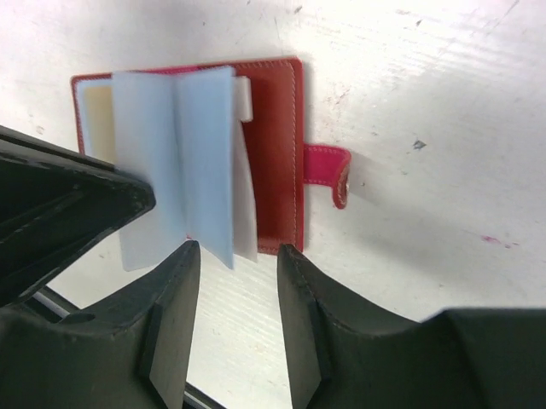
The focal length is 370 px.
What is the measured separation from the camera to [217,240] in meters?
0.19

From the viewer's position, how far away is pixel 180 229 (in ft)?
0.67

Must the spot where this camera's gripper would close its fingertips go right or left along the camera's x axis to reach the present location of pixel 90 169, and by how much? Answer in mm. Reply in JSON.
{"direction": "left", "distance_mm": 62}

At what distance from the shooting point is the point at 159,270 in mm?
106

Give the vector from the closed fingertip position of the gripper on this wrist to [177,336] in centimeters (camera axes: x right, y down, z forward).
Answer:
(-1.1, 1.7, -5.3)

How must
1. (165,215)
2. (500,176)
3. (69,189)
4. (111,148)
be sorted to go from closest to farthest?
(69,189) < (500,176) < (165,215) < (111,148)

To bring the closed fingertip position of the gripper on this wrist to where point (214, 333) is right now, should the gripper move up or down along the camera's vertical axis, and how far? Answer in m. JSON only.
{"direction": "down", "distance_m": 0.072}

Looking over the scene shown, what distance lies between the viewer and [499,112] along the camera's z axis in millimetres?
162

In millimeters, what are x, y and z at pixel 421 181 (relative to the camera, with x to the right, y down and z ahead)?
(69, -11, 180)

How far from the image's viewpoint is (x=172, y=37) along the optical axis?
0.669 ft

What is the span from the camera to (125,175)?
17.4 centimetres

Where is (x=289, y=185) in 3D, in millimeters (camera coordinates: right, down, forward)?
(9, -10, 200)

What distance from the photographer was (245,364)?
25.2cm

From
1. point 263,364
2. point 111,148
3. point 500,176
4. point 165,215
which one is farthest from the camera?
point 263,364

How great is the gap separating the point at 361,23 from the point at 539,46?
2.74 inches

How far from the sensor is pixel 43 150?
0.14m

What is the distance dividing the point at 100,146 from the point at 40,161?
97 millimetres

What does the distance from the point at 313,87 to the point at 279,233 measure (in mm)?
80

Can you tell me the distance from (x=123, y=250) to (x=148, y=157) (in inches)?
1.99

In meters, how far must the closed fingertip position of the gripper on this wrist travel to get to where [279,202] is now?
0.06

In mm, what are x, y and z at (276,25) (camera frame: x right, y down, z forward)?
(2, -89, 183)

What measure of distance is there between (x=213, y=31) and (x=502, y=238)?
174 millimetres

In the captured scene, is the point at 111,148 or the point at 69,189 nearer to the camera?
the point at 69,189

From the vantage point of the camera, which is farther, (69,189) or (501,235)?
(501,235)

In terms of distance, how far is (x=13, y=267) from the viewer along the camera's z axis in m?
0.13

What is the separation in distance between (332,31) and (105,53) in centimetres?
14.1

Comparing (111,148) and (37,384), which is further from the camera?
(111,148)
